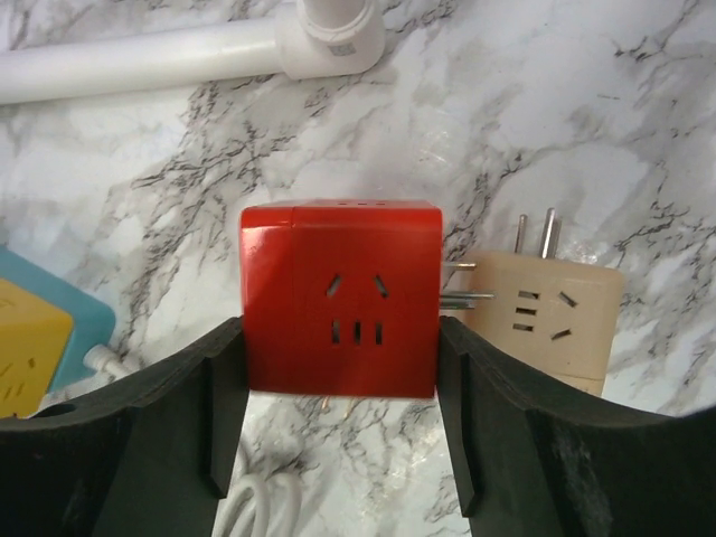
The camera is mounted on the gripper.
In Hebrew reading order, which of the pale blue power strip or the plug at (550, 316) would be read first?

the plug

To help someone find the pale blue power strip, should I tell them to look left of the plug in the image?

yes

